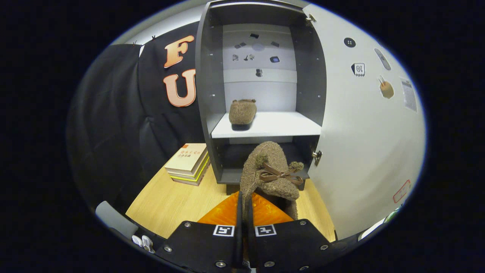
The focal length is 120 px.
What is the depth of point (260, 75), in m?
0.481
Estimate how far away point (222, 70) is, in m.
0.448
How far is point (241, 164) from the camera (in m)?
0.477
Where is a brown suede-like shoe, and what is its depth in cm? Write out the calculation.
Position in the image: (243, 106)
Opposite edges: (229, 114), (255, 114)
Apparent size = 255 - 229 = 26 px
True size ~ 7.0 cm
Depth = focal length * true size / apparent size = 120 * 7.0 / 26 = 32.3 cm
